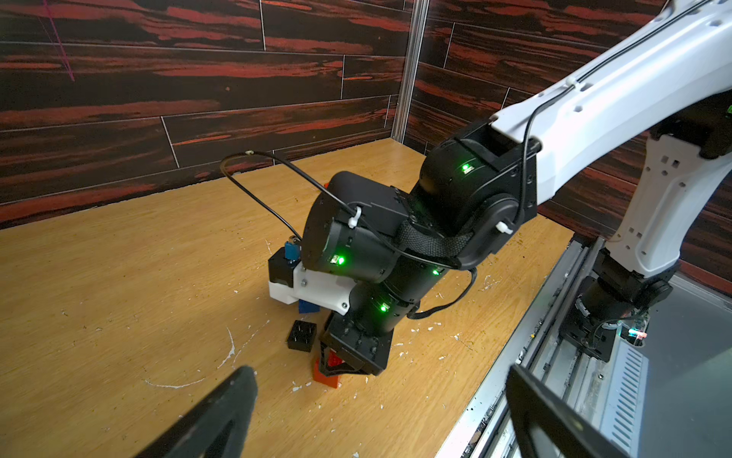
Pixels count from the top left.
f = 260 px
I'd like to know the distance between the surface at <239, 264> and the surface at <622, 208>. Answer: 34 inches
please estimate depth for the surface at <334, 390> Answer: 13 inches
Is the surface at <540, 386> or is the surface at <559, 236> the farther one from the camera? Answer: The surface at <559, 236>
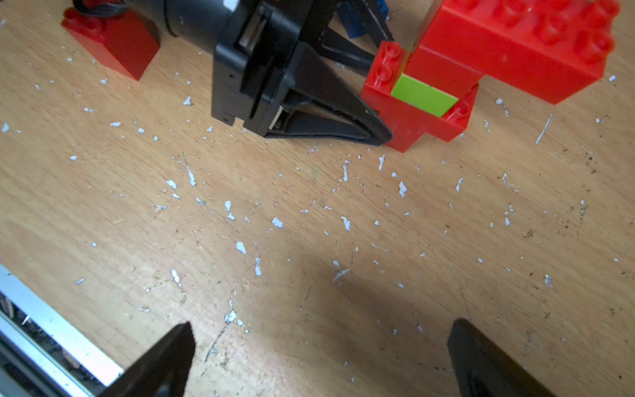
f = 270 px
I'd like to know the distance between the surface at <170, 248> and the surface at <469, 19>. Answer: 8 inches
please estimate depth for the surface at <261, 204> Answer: 8 inches
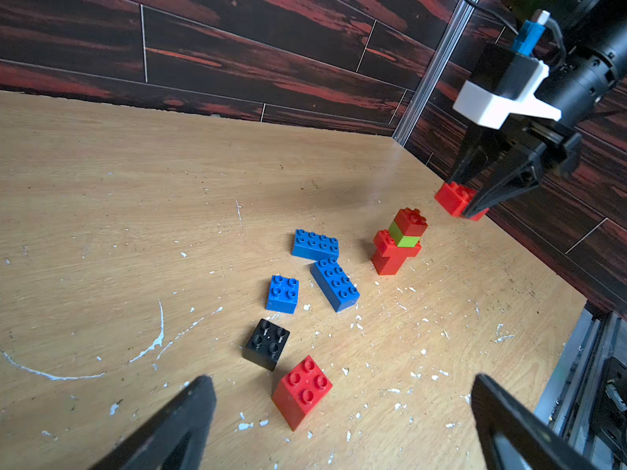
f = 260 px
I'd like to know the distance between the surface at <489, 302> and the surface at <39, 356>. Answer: 22 inches
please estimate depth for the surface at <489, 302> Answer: 17 inches
